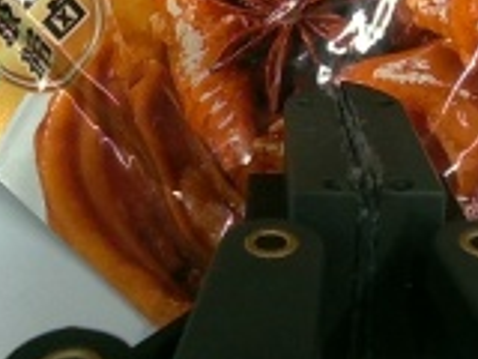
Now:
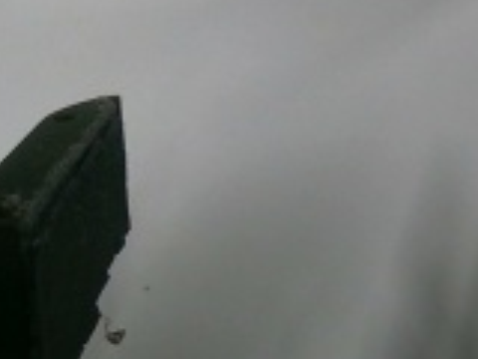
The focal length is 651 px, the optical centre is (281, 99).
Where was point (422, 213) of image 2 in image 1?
out of view
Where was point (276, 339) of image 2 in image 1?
out of view
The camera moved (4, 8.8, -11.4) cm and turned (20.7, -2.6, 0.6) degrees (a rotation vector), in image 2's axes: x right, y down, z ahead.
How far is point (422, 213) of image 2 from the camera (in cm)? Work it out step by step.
Match in image 1: out of view, so can't triangulate
Depth by eye: about 16.2 cm
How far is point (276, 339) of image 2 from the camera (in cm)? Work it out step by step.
Match in image 1: out of view, so can't triangulate
Depth by eye: about 14.4 cm
